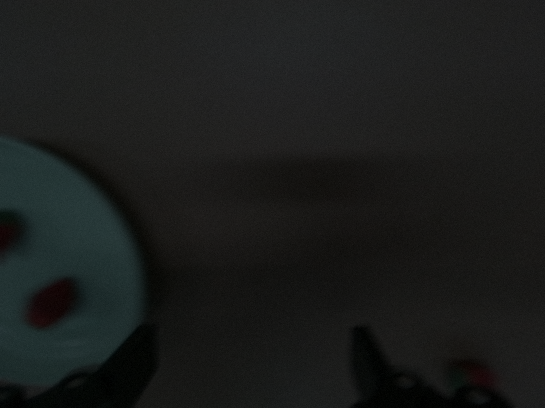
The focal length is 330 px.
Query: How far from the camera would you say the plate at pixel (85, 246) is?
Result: 0.251 m
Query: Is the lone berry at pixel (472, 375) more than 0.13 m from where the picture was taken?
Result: yep
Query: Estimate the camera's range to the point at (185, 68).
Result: 0.211 m
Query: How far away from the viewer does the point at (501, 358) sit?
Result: 0.251 m
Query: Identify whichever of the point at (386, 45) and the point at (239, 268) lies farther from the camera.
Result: the point at (239, 268)
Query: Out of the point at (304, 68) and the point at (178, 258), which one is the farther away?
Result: the point at (178, 258)
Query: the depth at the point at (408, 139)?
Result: 0.211 m
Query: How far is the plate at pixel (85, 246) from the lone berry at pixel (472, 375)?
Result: 0.309 m
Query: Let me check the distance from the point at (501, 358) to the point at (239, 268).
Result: 0.213 m
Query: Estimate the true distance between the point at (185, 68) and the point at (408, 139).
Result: 0.150 m
